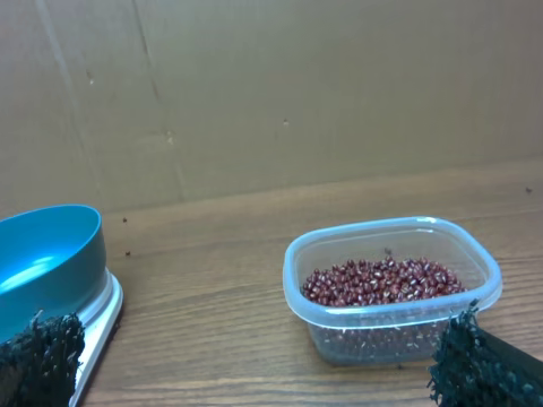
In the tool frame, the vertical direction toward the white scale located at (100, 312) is down.
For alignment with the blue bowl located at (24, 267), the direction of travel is left.
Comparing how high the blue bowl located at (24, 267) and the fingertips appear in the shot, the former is higher.
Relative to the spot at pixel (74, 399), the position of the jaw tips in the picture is higher.
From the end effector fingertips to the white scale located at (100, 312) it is 12.6 inches.
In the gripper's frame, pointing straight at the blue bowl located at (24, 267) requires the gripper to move down.
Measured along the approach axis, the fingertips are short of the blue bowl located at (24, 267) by 10.7 inches.
